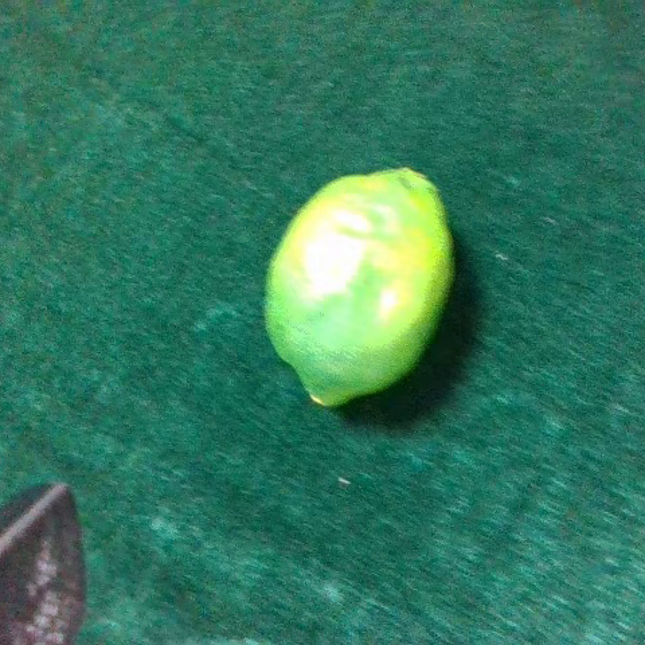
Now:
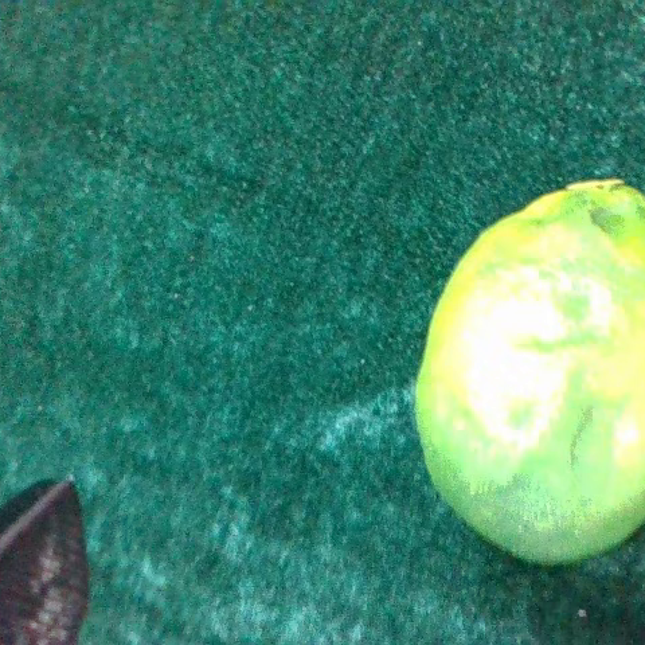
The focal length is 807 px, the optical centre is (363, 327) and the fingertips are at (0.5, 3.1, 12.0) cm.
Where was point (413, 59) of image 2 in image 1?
[323, 93]
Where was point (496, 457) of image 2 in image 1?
[311, 294]
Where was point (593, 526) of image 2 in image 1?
[360, 356]
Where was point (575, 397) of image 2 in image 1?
[365, 267]
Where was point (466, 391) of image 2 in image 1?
[303, 255]
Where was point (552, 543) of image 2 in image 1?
[334, 363]
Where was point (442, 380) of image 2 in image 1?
[289, 248]
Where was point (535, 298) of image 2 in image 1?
[357, 210]
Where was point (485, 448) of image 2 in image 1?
[306, 288]
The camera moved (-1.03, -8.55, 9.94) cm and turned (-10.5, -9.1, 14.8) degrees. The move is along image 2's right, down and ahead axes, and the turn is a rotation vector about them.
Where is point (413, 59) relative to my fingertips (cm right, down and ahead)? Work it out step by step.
Match in image 1: (323, 93)
Lens distortion: small
Corrected for the turn = (323, 93) rotated by (10.5, 9.1, -14.8) degrees = (369, -74)
Disparity in y = -74 − 59 = -133 px
Pixels from centre = -74 − 327 = -401 px
Depth = (focal length × move down − pixels from centre × move ahead) ÷ disparity = (807 × (-8.55) − (-401) × 9.94) ÷ (-133) = (-6899.85 − (-3985.94)) ÷ (-133) = -2913.91 ÷ (-133) = 21.9 cm
Right of the camera = (x − centre x) × depth ÷ focal length = (413 − 363) × 21.9 ÷ 807 = 1.4 cm
Down from the camera = (y − centre y) × depth ÷ focal length = (59 − 327) × 21.9 ÷ 807 = -7.3 cm
From the fingertips = (right, down, depth) − fingertips = (1.4, -7.3, 21.9) − (0.5, 3.1, 12.0) = (0.9, -10.4, 9.9) cm
Between the fingers? no
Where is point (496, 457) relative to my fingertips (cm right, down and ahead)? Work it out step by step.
Match in image 1: (311, 294)
Lens distortion: small
Corrected for the turn = (311, 294) rotated by (10.5, 9.1, -14.8) degrees = (412, 142)
Disparity in y = 142 − 457 = -315 px
Pixels from centre = 142 − 327 = -185 px
Depth = (focal length × move down − pixels from centre × move ahead) ÷ disparity = (807 × (-8.55) − (-185) × 9.94) ÷ (-315) = (-6899.85 − (-1838.9)) ÷ (-315) = -5060.95 ÷ (-315) = 16.1 cm
Right of the camera = (x − centre x) × depth ÷ focal length = (496 − 363) × 16.1 ÷ 807 = 2.7 cm
Down from the camera = (y − centre y) × depth ÷ focal length = (457 − 327) × 16.1 ÷ 807 = 2.6 cm
From the fingertips = (right, down, depth) − fingertips = (2.7, 2.6, 16.1) − (0.5, 3.1, 12.0) = (2.2, -0.5, 4.1) cm
Between the fingers? no
